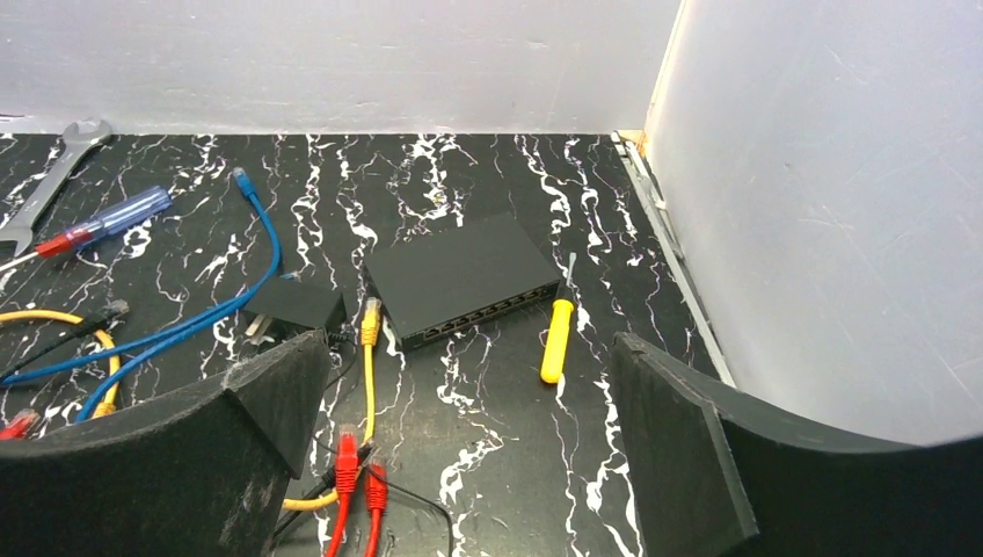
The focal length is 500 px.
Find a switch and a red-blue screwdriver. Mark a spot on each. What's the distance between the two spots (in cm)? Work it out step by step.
Switch: pixel (464, 277), depth ≈ 46.1 cm
Red-blue screwdriver: pixel (104, 226), depth ≈ 48.0 cm
Difference in the image plane ≈ 35.2 cm
Depth difference = 48.0 − 46.1 = 1.9 cm
Total distance = √(difference in the image plane² + depth difference²) = √(35.2² + 1.9²) = 35.3 cm
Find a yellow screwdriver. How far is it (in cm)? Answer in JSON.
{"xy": [556, 337], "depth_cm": 44.0}
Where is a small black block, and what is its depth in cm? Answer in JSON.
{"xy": [296, 306], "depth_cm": 41.6}
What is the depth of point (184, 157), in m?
0.573
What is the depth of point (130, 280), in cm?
45.8
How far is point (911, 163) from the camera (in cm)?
30.8
